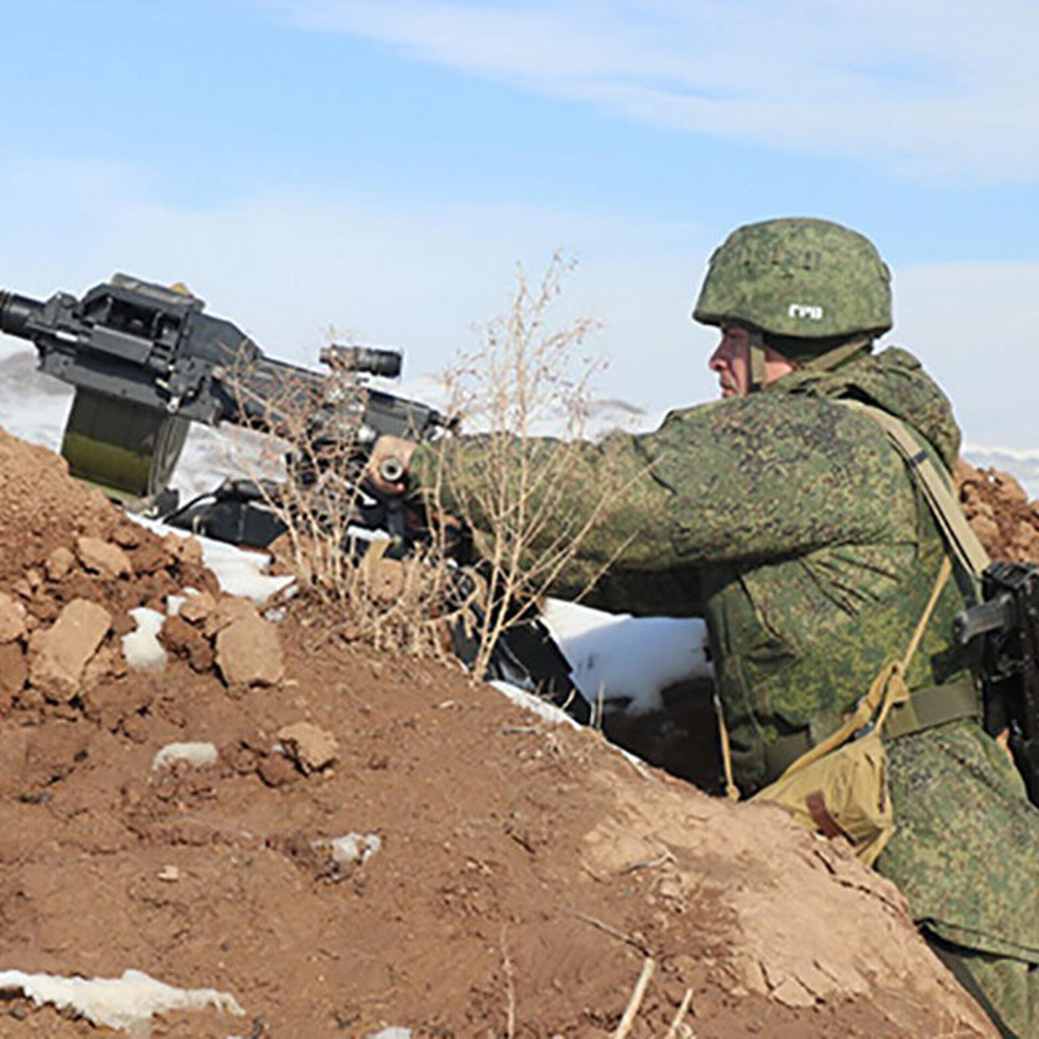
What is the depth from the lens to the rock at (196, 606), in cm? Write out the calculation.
Edges: (178, 607), (215, 607)
Real size across the view ≈ 9.0 cm
Size in the image = 215 − 178 = 37 px
Focal length ≈ 1620 px
Depth = focal length × real size ÷ size in the image = 1620 × 9.0 ÷ 37 = 394.1 cm
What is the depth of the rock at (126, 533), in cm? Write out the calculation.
Edges: (113, 528), (142, 543)
Real size across the view ≈ 8.3 cm
Size in the image = √((142 − 113)² + (543 − 528)²) = 33 px
Depth = focal length × real size ÷ size in the image = 1620 × 8.3 ÷ 33 = 407.5 cm
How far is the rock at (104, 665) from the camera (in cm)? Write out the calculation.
Edges: (81, 684), (127, 664)
Real size across the view ≈ 11.6 cm
Size in the image = √((127 − 81)² + (684 − 664)²) = 50 px
Depth = focal length × real size ÷ size in the image = 1620 × 11.6 ÷ 50 = 375.8 cm
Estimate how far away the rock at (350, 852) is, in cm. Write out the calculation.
Edges: (312, 847), (381, 838)
Real size across the view ≈ 13.8 cm
Size in the image = √((381 − 312)² + (847 − 838)²) = 70 px
Depth = focal length × real size ÷ size in the image = 1620 × 13.8 ÷ 70 = 319.4 cm
